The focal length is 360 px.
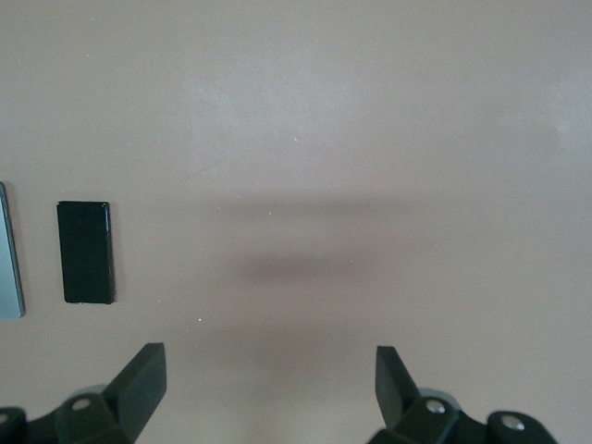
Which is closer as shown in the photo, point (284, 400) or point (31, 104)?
point (31, 104)

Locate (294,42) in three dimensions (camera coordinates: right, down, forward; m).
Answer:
(-0.005, -0.250, 0.490)

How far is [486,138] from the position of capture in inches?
20.61

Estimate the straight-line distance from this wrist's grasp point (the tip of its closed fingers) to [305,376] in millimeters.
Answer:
470

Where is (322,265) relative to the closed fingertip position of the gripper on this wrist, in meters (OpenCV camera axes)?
(0.048, 0.006, 0.390)

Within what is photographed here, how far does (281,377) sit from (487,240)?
39.7cm

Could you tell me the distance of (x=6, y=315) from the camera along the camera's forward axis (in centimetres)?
55.0

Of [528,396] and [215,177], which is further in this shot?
[528,396]

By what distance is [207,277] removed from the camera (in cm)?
55.2

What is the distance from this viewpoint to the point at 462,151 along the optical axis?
52.6cm

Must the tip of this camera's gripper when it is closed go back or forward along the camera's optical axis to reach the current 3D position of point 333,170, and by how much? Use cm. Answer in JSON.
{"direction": "forward", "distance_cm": 36.2}

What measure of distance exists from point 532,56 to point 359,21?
9.93 inches

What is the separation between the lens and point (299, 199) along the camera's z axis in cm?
53.3

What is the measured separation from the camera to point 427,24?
1.610ft

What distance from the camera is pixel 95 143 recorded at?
0.509 meters

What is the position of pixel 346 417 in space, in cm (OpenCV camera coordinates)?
(8.2, 33.3, 60.9)

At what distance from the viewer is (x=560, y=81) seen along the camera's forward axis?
511 mm

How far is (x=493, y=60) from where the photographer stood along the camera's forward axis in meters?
0.502

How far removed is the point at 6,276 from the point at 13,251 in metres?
0.040

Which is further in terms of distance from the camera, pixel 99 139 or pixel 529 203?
pixel 529 203

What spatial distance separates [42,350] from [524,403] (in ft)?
2.660

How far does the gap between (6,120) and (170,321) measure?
372 millimetres

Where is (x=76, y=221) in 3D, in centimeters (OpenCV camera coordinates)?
(-32.9, -0.3, 52.6)

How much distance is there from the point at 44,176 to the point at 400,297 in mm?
566

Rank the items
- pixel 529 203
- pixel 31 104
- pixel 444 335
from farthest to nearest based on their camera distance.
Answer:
pixel 444 335 > pixel 529 203 > pixel 31 104

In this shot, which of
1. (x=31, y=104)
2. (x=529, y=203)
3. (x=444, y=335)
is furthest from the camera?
(x=444, y=335)

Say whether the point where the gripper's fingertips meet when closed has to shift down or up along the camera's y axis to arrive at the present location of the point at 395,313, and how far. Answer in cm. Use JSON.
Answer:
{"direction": "down", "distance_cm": 8.4}
